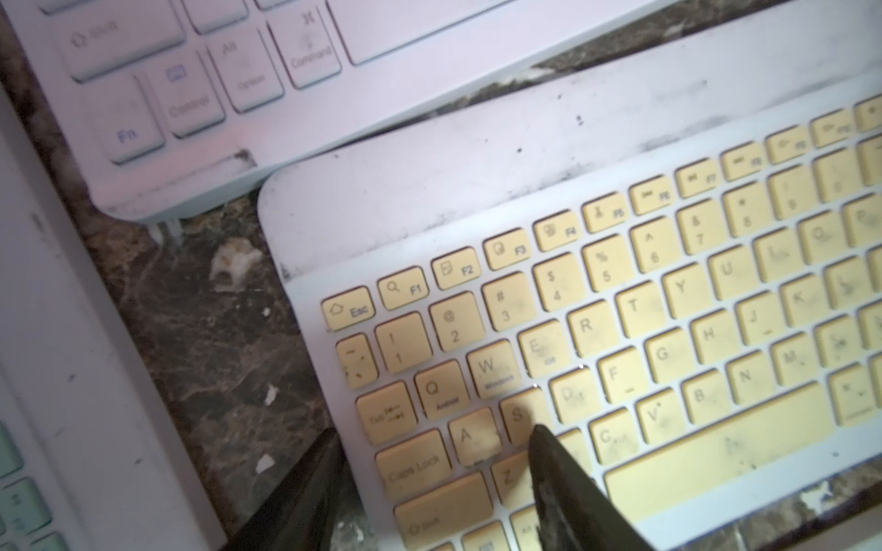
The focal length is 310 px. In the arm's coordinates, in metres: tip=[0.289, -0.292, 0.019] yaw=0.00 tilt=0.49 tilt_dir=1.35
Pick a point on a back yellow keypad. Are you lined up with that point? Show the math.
Back yellow keypad: pixel (663, 316)
Where the gripper would land: (434, 442)
Offset right in the image ≈ 0.073 m
Offset up in the image ≈ 0.036 m
Image right, in the arm's axes = (cos(yaw), sin(yaw)) = (cos(0.00), sin(0.00)) = (1.000, 0.000)
Image up, in the arm's axes = (-sin(yaw), cos(yaw)) = (0.000, 1.000)
Move = offset right * image right + offset up * image up = 0.073 * (1.000, 0.000) + 0.036 * (0.000, 1.000) = (0.073, 0.036) m
Target = tip + move = (0.289, -0.292) + (0.073, 0.036) = (0.362, -0.256) m
Distance to move = sqrt(0.073^2 + 0.036^2) = 0.081 m
Lined up (within 0.02 m)? 0.081 >= 0.02, so no
